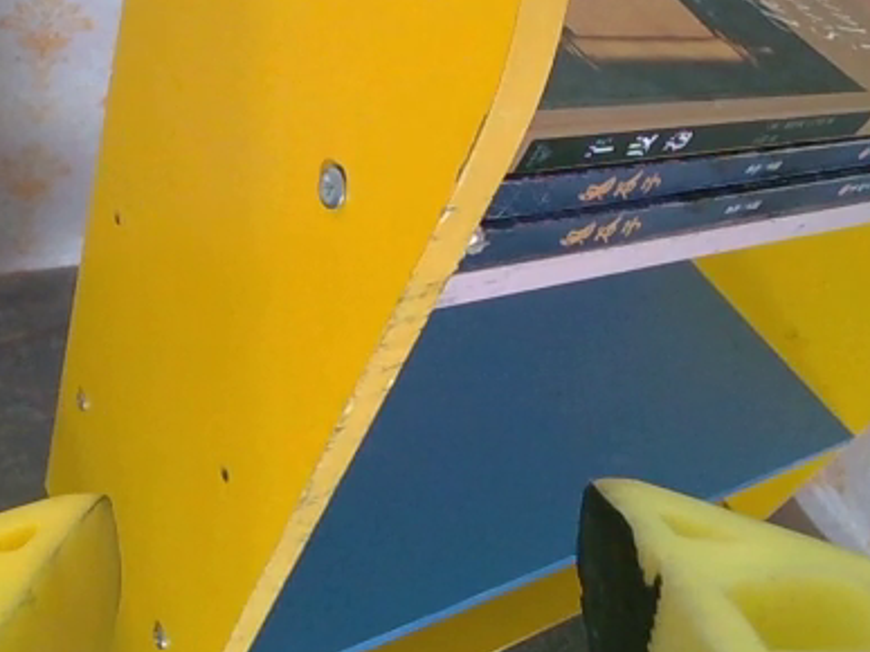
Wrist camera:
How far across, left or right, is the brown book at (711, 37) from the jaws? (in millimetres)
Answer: 102 mm to the right.
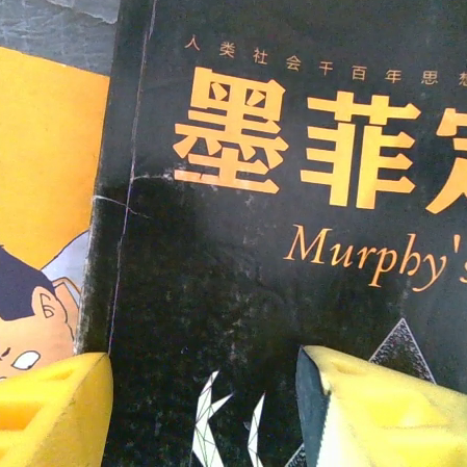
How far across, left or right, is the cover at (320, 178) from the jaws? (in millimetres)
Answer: 29 mm to the right.
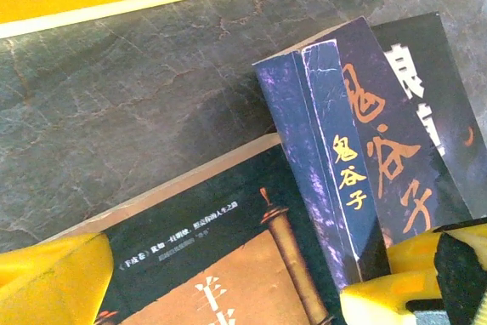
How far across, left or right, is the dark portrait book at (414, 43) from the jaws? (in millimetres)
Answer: 110 mm to the right.
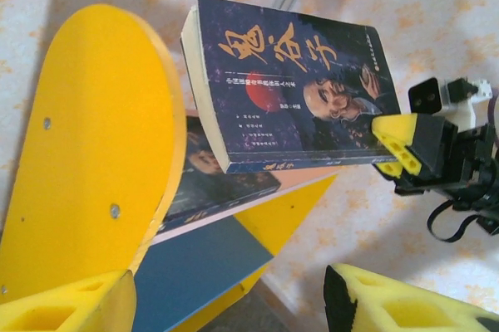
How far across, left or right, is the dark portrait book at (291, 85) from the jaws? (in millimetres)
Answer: 51 mm to the right.
